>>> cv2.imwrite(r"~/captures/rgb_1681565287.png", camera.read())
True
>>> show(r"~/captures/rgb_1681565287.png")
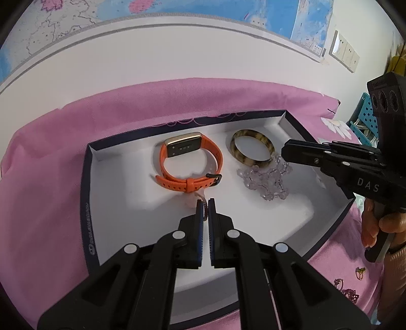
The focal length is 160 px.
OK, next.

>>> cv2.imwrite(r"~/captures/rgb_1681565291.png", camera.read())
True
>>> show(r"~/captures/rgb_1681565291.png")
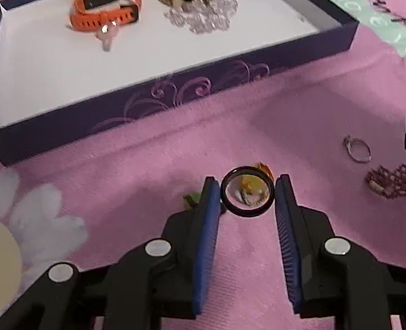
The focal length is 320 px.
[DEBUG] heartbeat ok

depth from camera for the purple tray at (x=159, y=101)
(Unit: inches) 8.0
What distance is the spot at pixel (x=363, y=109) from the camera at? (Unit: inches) 8.6
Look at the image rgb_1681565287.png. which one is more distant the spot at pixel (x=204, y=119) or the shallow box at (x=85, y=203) spot at pixel (x=204, y=119)
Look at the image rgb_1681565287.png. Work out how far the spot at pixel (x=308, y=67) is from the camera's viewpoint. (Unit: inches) 10.8
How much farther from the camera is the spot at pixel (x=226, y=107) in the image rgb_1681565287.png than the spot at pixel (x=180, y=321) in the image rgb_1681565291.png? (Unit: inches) 5.1
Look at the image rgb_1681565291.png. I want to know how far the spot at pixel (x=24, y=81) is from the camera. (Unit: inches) 8.9
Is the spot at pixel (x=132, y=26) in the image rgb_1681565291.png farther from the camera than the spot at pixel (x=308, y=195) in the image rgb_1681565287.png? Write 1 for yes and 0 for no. 1
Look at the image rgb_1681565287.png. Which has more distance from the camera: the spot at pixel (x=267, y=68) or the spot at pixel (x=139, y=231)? spot at pixel (x=267, y=68)
